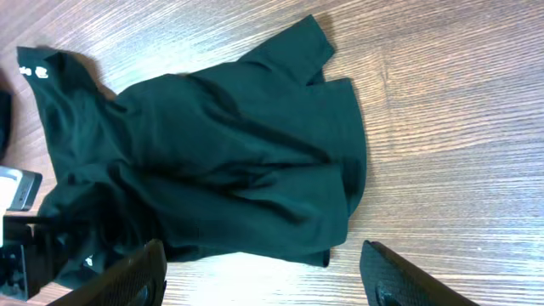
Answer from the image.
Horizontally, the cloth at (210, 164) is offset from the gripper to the left.
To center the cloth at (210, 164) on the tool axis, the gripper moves 70 millimetres to the left and 75 millimetres down.
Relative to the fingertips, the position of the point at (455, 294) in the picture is lower.
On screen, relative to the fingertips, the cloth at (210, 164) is higher.
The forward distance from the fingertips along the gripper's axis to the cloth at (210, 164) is 212 millimetres.
